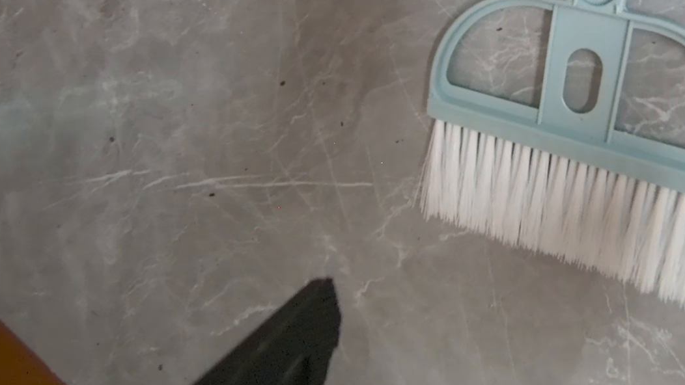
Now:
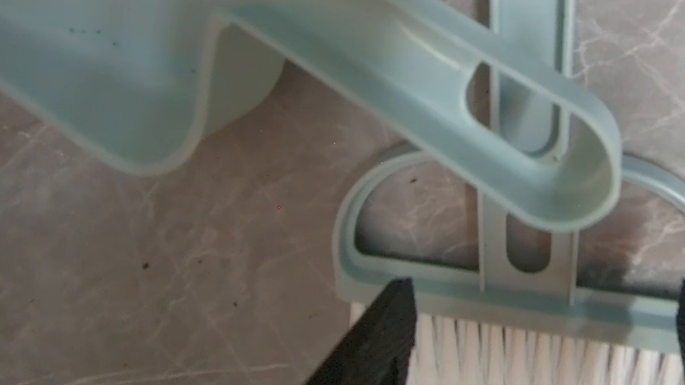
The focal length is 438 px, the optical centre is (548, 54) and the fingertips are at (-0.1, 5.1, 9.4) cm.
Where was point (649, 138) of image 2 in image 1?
out of view
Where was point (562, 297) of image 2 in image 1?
[602, 136]
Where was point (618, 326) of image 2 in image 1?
[646, 163]
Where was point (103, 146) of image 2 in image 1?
out of view
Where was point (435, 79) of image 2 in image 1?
out of view
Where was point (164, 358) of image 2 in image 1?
[276, 166]
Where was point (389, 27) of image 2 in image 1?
out of view
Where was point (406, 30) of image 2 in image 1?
out of view
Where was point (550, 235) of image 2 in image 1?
[600, 83]
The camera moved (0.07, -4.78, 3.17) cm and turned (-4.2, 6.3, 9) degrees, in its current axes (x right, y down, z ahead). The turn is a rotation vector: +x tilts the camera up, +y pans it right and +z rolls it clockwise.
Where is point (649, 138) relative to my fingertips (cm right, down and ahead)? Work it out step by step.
In image 1: out of view, so can't triangulate
Depth: about 10.7 cm
Right of the camera: about 2.5 cm
Down from the camera: about 1.9 cm
From the fingertips = (right, down, depth) - fingertips = (2.5, 1.9, 10.7) - (-0.1, 5.1, 9.4) = (2.6, -3.2, 1.3) cm
Is that point where the fingertips would close? no
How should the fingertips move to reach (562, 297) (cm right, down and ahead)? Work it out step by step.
In image 1: (602, 136)
Lens distortion: small
Without the rotation = (602, 136) rotated by (4.2, -6.3, -9) degrees = (563, 97)
Parallax in y = 97 - 297 = -200 px
Pixels from centre = 97 - 54 = 43 px
Depth = (focal length * move down - pixels from centre * move ahead) / parallax = (438 * (-4.78) - 43 * 3.17) / (-200) = (-2093.64 - 136.31) / (-200) = -2229.95 / (-200) = 11.1 cm
Right of the camera: about 0.4 cm
Down from the camera: about 5.7 cm
From the fingertips = (right, down, depth) - fingertips = (0.4, 5.7, 11.1) - (-0.1, 5.1, 9.4) = (0.5, 0.6, 1.7) cm
Is that point where the fingertips would close? maybe
